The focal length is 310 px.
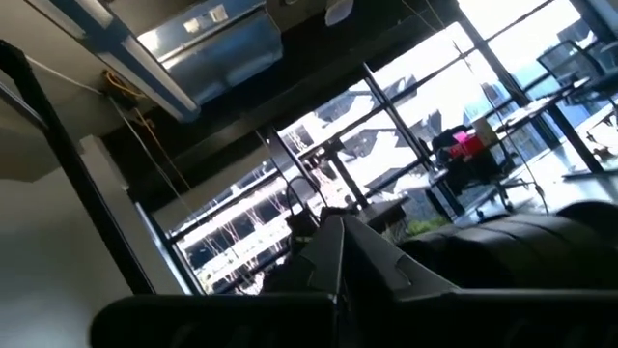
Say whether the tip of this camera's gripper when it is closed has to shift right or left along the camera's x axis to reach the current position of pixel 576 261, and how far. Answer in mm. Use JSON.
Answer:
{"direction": "right", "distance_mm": 167}

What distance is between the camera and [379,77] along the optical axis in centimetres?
387.2

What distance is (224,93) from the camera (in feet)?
10.771

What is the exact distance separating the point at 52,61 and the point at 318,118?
2.508 metres

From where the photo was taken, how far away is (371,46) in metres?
3.529

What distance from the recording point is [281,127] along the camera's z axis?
3783 mm

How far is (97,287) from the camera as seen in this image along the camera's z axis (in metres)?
2.483

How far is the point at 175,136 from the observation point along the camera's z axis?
10.860 feet

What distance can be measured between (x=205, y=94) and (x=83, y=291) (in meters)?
1.941

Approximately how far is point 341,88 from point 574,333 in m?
3.947

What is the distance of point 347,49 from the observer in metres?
3.476

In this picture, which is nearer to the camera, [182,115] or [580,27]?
[182,115]

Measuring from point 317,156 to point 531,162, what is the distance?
8.142ft

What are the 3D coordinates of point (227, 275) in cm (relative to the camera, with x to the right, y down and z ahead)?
(-103.2, 119.0, 369.3)

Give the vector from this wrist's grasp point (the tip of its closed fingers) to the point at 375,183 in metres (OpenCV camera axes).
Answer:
(0.721, 0.081, 3.635)

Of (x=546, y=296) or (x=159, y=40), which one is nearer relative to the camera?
(x=546, y=296)

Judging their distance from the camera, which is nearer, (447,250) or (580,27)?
(447,250)

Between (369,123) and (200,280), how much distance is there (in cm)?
277.7

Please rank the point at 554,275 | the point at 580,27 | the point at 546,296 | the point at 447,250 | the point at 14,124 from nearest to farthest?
the point at 546,296 → the point at 554,275 → the point at 447,250 → the point at 14,124 → the point at 580,27

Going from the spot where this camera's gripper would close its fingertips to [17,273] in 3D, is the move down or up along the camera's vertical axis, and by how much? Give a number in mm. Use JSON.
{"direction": "down", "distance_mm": 599}

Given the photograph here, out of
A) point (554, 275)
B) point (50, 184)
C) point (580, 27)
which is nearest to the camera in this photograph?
point (554, 275)

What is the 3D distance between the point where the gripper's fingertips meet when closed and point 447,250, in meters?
0.216

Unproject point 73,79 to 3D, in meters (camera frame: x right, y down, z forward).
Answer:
(-1.835, -0.725, 2.350)

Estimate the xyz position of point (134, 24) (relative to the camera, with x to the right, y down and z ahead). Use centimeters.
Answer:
(-114.3, -95.5, 196.2)

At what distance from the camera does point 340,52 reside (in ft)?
11.391

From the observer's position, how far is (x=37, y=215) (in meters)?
2.296

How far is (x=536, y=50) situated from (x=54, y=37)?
492.4cm
